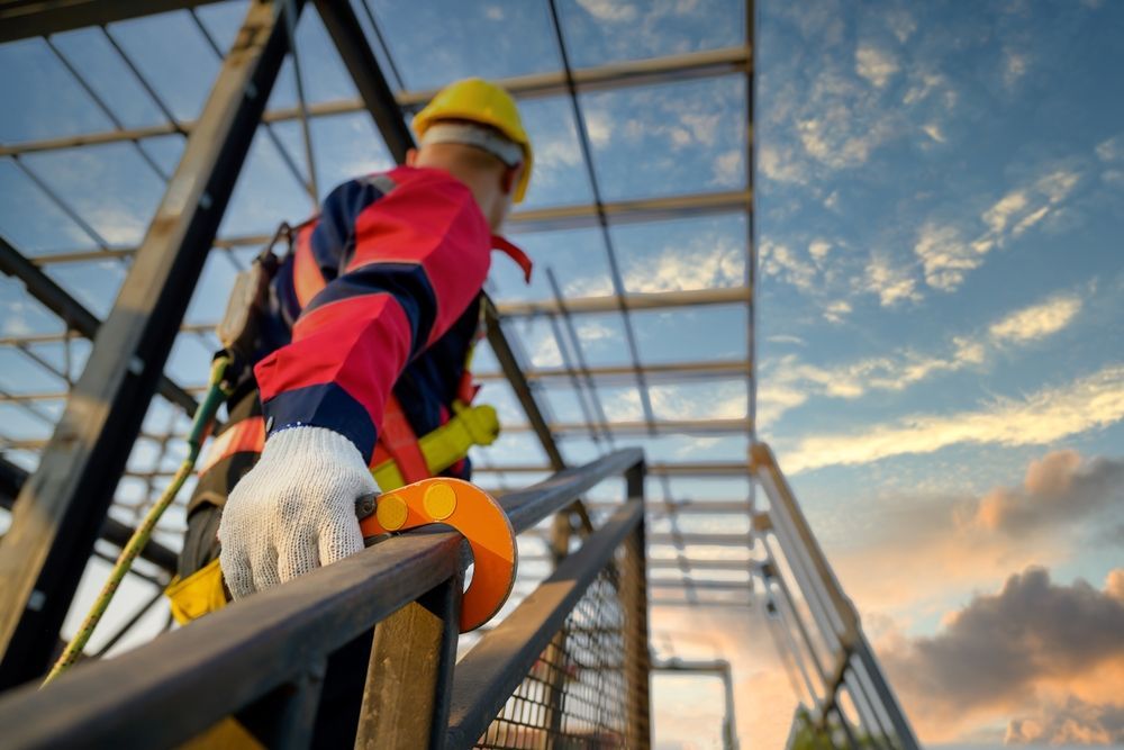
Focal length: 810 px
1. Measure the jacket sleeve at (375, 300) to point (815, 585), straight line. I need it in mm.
about 1647 mm
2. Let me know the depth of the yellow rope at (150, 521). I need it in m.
about 1.050 m
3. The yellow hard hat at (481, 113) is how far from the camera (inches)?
about 63.8 in
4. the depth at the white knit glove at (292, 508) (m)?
about 0.712 m
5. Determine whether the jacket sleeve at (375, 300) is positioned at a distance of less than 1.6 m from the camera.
yes
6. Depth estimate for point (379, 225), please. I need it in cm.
about 107.7 cm
